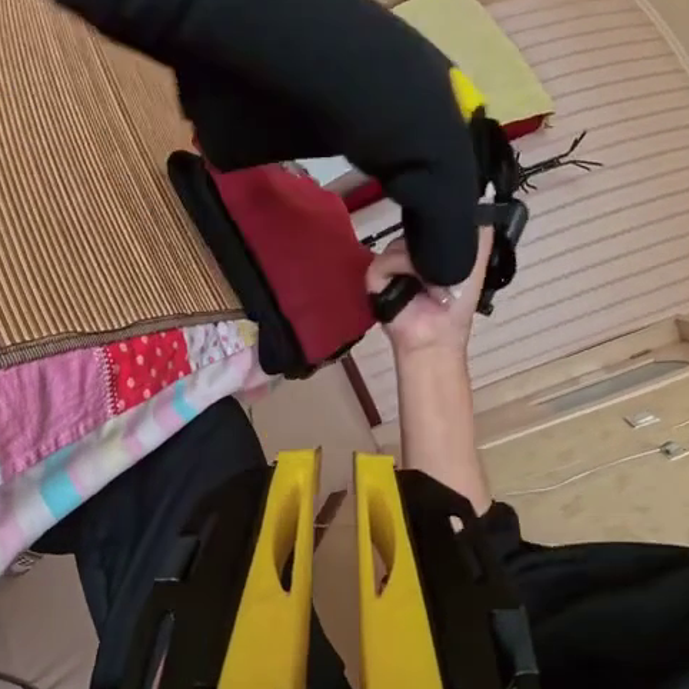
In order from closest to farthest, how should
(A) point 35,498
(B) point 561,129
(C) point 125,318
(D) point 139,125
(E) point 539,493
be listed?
(A) point 35,498, (C) point 125,318, (D) point 139,125, (E) point 539,493, (B) point 561,129

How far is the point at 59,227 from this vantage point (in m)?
0.41

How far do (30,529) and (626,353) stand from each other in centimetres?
358.1

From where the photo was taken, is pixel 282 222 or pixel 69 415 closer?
pixel 69 415

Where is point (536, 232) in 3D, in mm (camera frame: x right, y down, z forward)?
(1404, -903, 2847)

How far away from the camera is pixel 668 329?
2.72 metres

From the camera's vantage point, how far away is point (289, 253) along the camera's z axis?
72.3 centimetres

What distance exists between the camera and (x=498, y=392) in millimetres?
3093

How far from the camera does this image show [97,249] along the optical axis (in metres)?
0.45

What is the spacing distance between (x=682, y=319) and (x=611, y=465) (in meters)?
2.26

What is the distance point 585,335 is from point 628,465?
190.5 cm

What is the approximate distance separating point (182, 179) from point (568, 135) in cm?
306.5

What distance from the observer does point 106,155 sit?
0.54 m

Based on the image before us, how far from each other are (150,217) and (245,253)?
17.9 centimetres

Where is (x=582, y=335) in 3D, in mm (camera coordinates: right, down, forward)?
(1861, -169, 2913)

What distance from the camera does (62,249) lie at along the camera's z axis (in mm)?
399

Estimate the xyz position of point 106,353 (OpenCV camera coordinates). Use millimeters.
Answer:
(-256, -3, 398)

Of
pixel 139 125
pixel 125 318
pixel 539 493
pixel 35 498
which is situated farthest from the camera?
pixel 539 493

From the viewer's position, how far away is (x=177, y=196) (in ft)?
2.23

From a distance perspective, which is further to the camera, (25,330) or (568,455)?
(568,455)

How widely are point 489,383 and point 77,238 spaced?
3130mm

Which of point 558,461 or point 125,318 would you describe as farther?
point 558,461

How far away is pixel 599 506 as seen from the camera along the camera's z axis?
1.12 m
